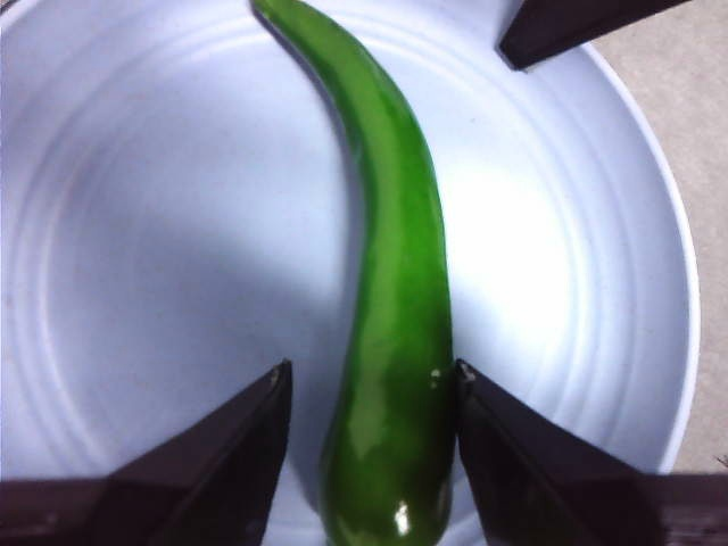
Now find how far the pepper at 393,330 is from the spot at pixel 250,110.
4.1 inches.
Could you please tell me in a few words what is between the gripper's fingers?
A long green pepper
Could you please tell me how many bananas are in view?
There are no bananas in view.
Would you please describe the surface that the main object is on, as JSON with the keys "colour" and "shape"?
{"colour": "pale bluish grey", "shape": "round"}
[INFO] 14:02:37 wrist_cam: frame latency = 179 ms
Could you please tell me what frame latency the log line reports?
The log line reports a frame latency of 179 ms.
